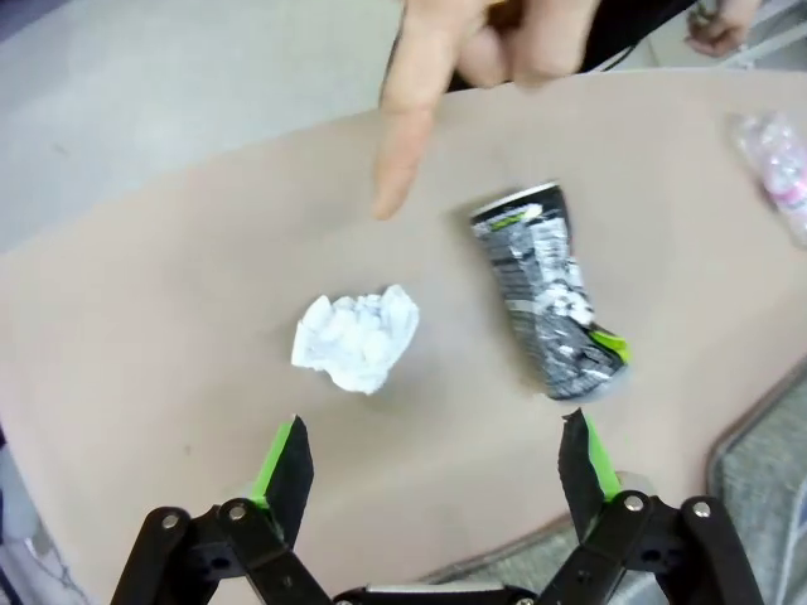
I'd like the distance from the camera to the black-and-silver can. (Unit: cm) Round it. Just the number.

22

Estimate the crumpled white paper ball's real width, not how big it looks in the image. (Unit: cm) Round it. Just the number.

5

